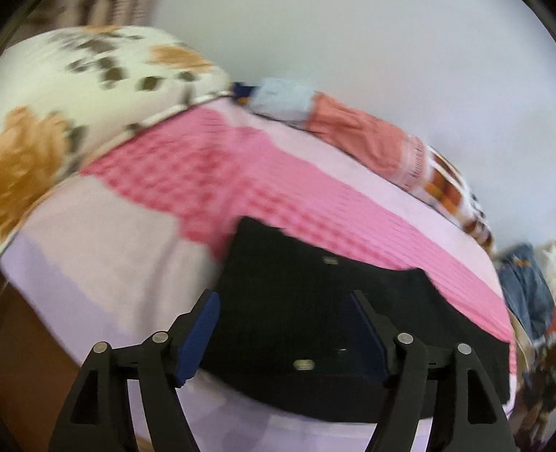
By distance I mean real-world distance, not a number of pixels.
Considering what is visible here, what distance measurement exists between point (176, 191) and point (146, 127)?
0.176 metres

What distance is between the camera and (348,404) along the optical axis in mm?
144

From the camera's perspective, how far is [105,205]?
0.213 m

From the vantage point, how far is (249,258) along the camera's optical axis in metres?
0.190

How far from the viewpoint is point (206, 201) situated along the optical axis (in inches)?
10.05

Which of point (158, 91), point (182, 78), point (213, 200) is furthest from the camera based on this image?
point (182, 78)

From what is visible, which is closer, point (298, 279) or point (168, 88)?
point (298, 279)

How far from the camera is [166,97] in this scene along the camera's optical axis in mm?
323

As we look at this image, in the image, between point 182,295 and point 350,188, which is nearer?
point 182,295

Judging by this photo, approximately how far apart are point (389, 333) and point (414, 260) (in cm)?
35.6

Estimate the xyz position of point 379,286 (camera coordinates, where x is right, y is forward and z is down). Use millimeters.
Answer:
(126, 248, 74)

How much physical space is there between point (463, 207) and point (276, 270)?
2.242ft

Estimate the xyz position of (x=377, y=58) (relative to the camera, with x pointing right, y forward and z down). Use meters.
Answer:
(0.278, 0.448, -0.479)

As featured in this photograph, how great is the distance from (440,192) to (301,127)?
1.424 feet

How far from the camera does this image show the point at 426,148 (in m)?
0.512

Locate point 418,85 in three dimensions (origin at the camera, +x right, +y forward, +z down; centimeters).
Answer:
(40.9, 45.8, -41.8)

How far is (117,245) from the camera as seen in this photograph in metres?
0.193

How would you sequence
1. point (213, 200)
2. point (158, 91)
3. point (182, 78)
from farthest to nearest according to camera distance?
point (182, 78) > point (158, 91) > point (213, 200)

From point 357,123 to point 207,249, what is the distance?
0.483 m

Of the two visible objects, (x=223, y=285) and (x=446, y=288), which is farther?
(x=446, y=288)

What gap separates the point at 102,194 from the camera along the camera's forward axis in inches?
8.58

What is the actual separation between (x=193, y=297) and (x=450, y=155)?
32.13 inches

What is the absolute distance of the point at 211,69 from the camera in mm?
417
